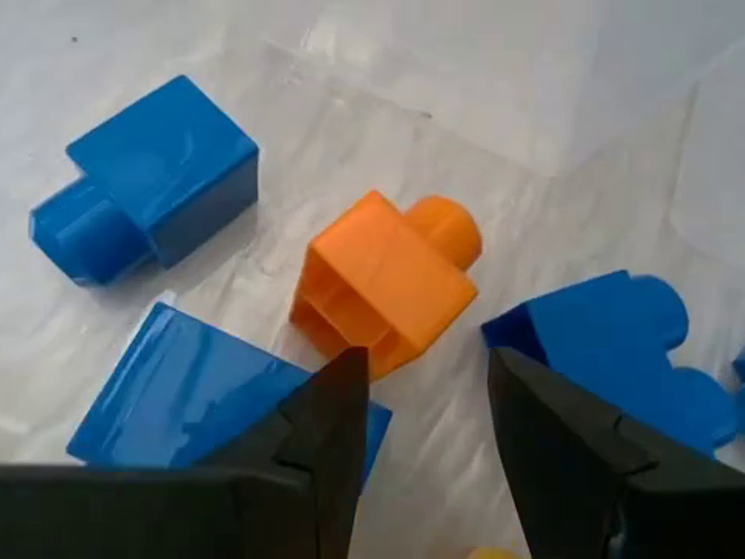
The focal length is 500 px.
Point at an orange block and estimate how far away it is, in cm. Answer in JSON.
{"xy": [385, 292], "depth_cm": 10.3}
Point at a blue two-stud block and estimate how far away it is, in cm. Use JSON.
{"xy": [196, 385], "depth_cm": 11.7}
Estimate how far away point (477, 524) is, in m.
0.154
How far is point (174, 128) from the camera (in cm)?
13.6
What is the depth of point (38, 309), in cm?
14.6
